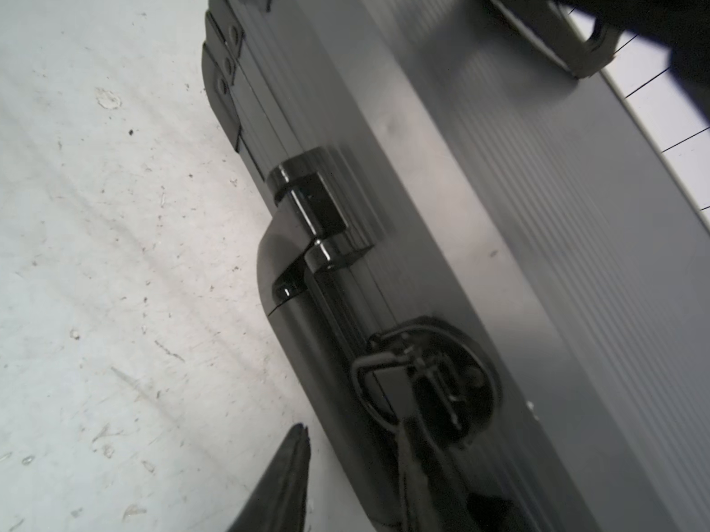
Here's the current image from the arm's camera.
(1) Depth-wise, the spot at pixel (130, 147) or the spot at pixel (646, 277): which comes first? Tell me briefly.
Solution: That would be the spot at pixel (646, 277).
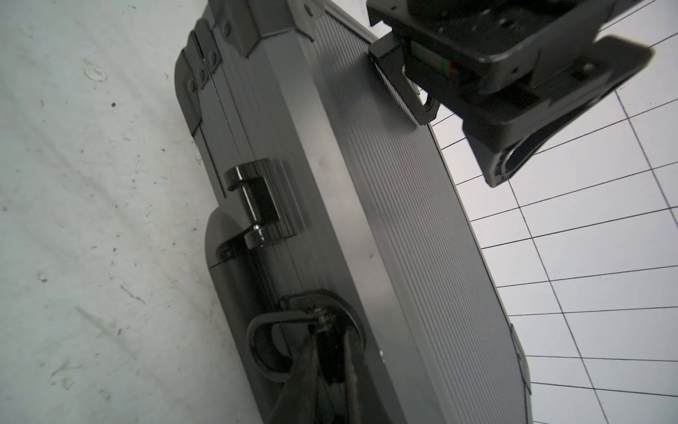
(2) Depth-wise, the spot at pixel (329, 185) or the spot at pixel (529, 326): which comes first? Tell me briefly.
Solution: That would be the spot at pixel (329, 185).
